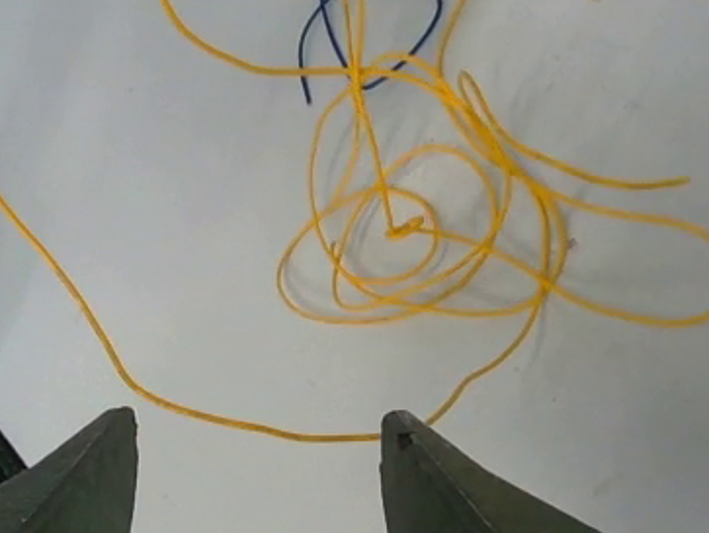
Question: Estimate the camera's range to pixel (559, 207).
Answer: About 0.276 meters from the camera.

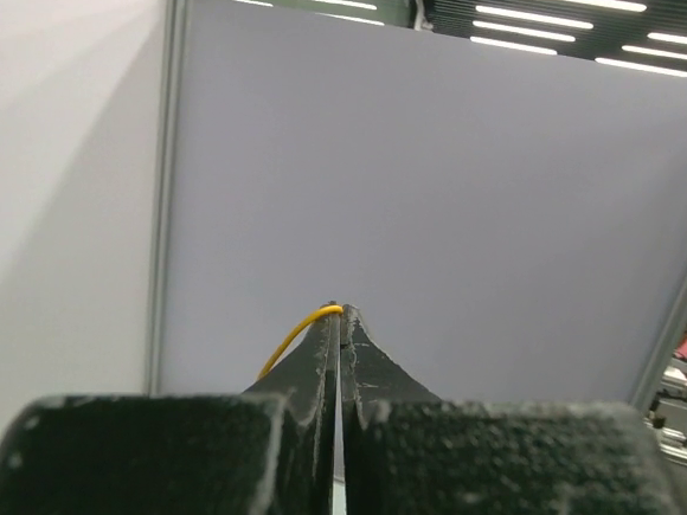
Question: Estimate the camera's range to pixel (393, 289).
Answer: About 0.959 meters from the camera.

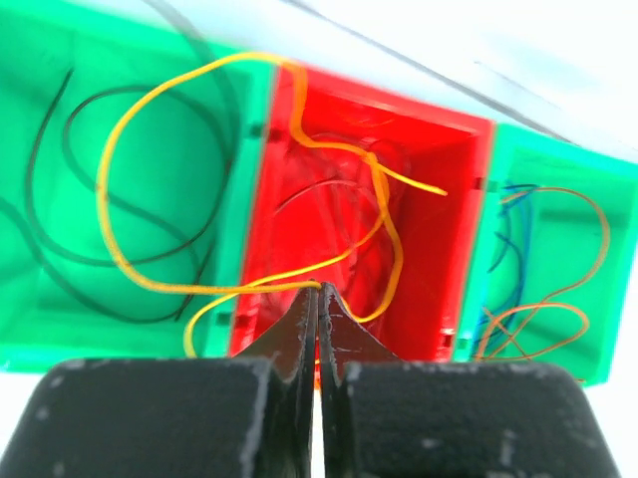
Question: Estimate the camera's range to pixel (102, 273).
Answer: About 0.233 meters from the camera.

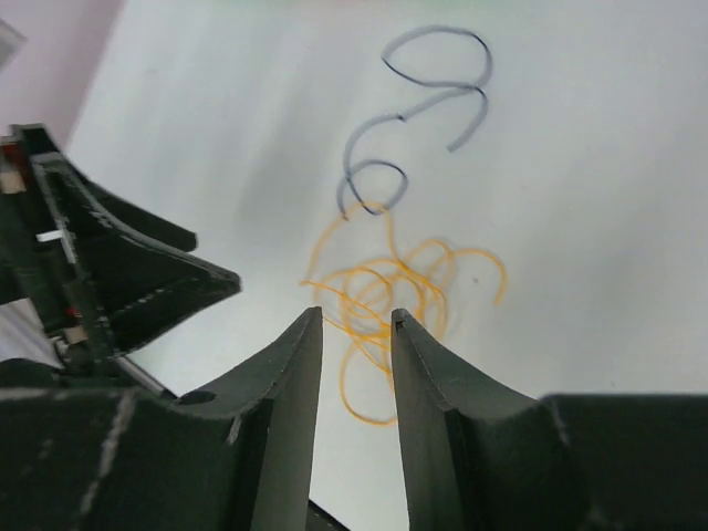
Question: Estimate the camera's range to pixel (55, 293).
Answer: About 0.211 meters from the camera.

